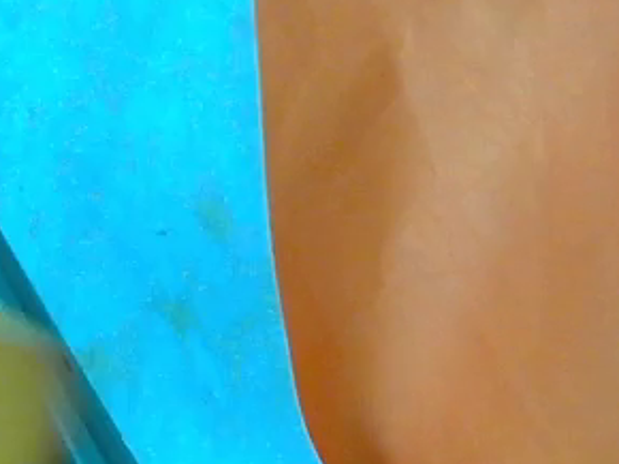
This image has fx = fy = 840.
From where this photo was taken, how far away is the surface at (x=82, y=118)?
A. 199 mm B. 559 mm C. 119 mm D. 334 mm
D. 334 mm
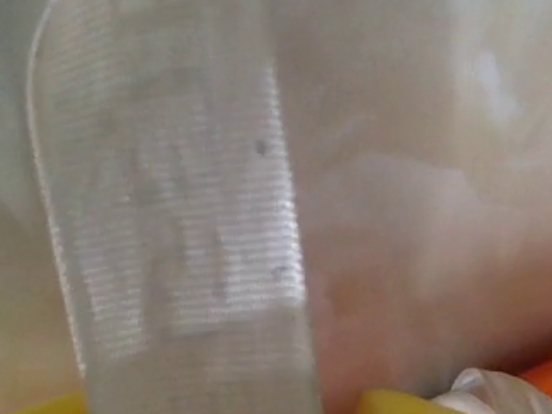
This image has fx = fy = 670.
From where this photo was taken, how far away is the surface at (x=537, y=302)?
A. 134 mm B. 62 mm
A. 134 mm
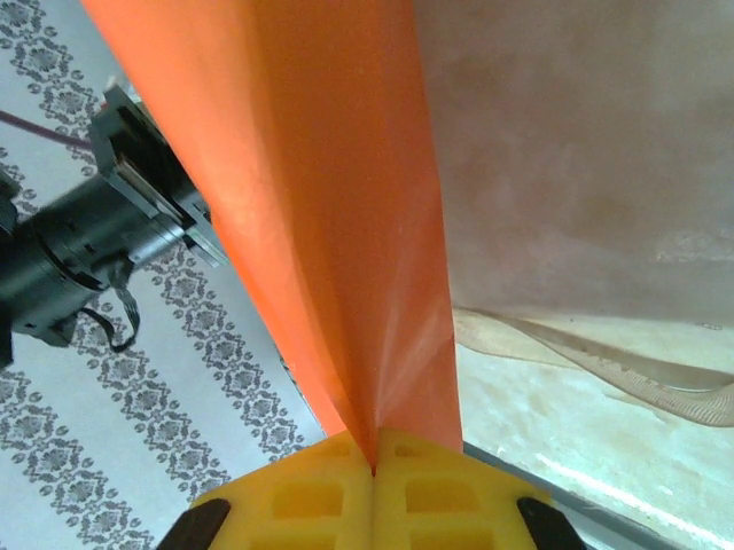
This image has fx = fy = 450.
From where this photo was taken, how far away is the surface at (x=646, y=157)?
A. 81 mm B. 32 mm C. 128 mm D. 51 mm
C. 128 mm
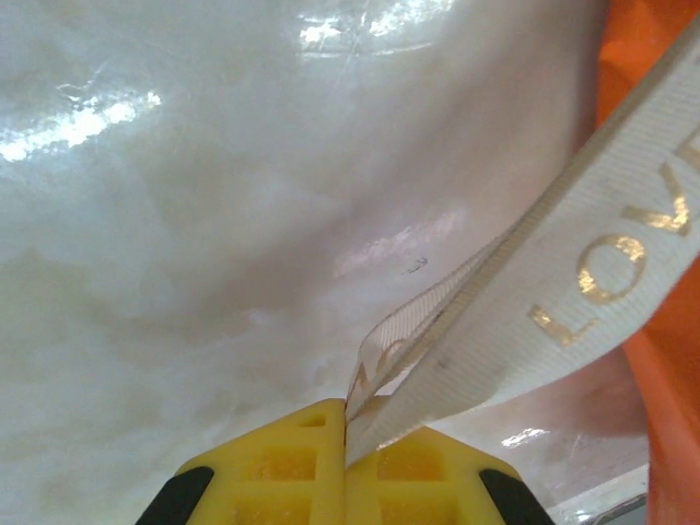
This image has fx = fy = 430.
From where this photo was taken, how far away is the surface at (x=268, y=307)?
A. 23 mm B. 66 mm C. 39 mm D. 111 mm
D. 111 mm
